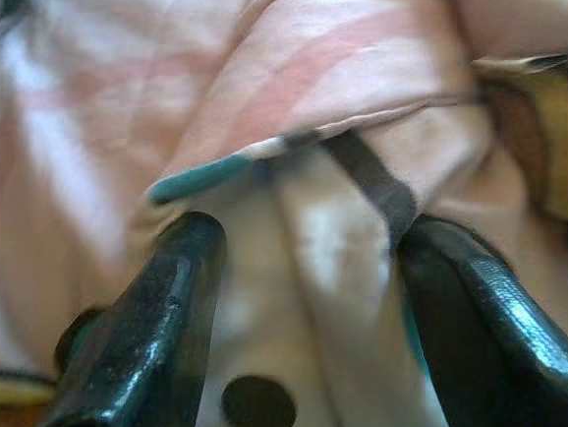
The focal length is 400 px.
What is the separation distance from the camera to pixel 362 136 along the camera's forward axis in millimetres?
100

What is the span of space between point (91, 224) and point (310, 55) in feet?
0.239

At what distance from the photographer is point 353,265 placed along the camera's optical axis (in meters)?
0.090

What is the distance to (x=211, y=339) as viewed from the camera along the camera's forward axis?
9.2cm

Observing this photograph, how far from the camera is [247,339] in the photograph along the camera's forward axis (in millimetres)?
94

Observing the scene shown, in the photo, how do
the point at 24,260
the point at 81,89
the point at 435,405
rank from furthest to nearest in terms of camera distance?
the point at 81,89 > the point at 24,260 > the point at 435,405

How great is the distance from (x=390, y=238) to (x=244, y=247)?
0.116 ft

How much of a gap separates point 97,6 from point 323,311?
0.441 feet

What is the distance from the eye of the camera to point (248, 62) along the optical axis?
0.105 meters

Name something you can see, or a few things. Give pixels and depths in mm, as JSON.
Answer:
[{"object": "cloth", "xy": [313, 227], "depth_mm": 93}]

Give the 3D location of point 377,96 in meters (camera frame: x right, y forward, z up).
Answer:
(0.023, 0.096, 0.028)

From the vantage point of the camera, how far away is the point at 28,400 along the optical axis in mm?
109

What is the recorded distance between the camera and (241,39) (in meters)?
0.128

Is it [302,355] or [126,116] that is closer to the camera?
[302,355]

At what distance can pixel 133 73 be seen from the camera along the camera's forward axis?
130mm

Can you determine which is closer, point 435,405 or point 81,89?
point 435,405

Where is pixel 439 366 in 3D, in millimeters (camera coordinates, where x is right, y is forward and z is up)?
(32, 81, -32)
